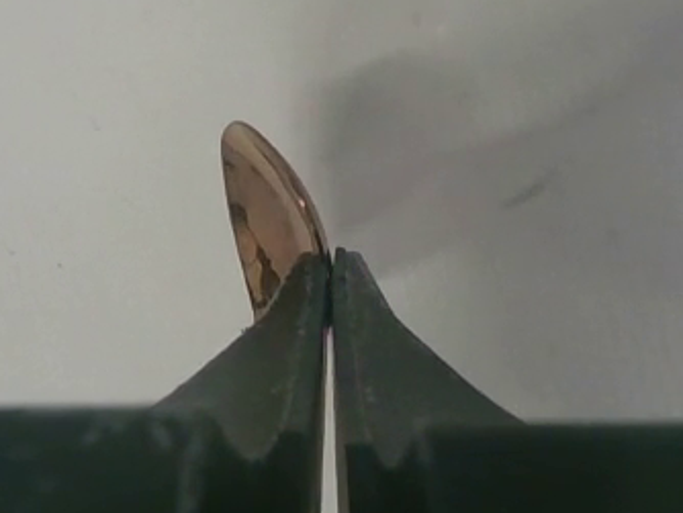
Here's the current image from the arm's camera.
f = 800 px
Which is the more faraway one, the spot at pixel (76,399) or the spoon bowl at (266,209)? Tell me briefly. The spot at pixel (76,399) is farther.
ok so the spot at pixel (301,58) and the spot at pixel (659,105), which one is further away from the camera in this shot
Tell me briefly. The spot at pixel (301,58).
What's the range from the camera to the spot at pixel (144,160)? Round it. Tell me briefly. 0.23 metres from the camera.
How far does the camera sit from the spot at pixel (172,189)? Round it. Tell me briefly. Its depth is about 0.23 metres.
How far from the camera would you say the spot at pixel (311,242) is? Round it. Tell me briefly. About 0.15 metres.
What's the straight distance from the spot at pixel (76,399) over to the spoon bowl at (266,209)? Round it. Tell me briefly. Around 0.16 metres, point to point.
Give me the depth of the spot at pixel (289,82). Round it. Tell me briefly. Estimated at 0.20 metres.
